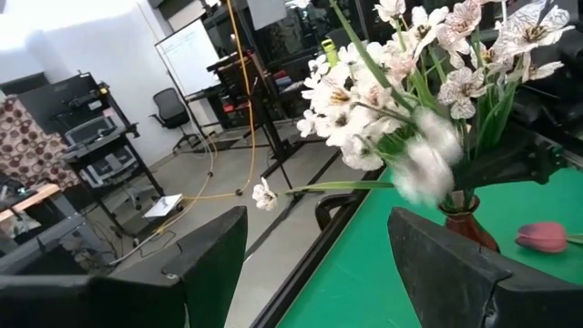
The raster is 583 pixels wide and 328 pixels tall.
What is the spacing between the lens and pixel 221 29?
329.4 centimetres

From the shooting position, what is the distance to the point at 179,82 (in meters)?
3.987

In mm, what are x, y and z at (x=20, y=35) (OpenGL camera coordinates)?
(-3031, 1447, -3237)

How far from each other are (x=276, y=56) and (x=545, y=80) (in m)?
3.336

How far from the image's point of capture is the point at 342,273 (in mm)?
433

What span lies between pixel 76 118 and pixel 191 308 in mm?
2741

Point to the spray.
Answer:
(400,91)

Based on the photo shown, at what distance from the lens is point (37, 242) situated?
1.968 m

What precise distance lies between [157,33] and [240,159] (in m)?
2.332

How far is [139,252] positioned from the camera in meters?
2.364

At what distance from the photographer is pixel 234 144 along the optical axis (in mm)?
3888

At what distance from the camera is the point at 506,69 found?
20.9 cm

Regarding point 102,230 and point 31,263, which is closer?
point 31,263

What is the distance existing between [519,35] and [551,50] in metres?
0.025

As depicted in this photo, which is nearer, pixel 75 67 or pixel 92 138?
pixel 92 138

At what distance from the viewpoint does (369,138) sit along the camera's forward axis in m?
0.234

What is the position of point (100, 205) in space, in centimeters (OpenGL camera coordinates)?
(-175.7, -35.0, -265.0)

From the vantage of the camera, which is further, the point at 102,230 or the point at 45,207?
the point at 102,230
